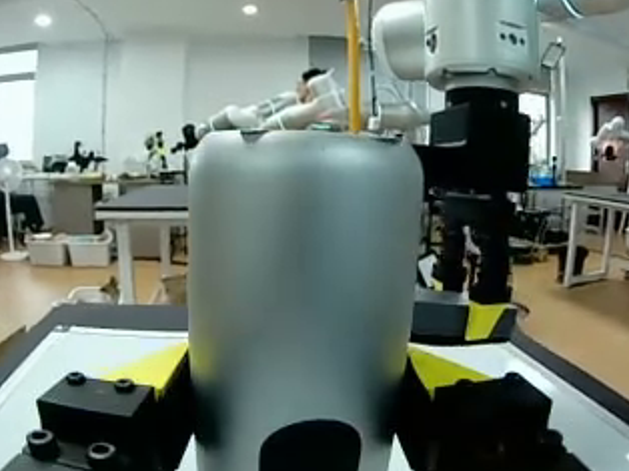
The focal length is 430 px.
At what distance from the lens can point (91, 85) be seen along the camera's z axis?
4.527m

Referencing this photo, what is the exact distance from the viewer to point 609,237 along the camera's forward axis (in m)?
3.019

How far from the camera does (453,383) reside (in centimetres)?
9.2

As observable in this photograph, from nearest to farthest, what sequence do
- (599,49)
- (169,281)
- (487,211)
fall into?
(487,211) < (169,281) < (599,49)

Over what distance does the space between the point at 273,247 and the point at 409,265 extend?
0.102 ft

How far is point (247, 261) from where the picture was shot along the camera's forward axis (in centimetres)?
8.2

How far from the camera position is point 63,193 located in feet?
11.618

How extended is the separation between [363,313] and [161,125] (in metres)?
5.205

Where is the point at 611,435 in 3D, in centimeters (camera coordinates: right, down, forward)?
(26.6, 18.7, 27.9)

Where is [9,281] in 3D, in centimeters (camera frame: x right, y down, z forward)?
(-243.4, 42.9, 274.9)

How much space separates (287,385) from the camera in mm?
83

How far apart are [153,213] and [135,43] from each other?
4.100 meters

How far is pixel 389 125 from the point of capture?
1989mm

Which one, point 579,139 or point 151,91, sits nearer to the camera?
point 151,91

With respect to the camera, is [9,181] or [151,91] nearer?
[9,181]

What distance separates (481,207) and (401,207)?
22.7 centimetres

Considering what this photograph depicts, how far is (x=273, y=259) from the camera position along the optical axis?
0.081 m

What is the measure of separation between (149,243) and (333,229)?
153.08 inches

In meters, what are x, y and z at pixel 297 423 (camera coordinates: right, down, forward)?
(-0.003, 0.040, 0.084)

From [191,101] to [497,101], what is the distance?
5.058 metres

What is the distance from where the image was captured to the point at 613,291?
9.146 ft

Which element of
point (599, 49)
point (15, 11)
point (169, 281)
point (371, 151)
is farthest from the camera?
point (599, 49)

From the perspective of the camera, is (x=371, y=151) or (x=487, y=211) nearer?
(x=371, y=151)
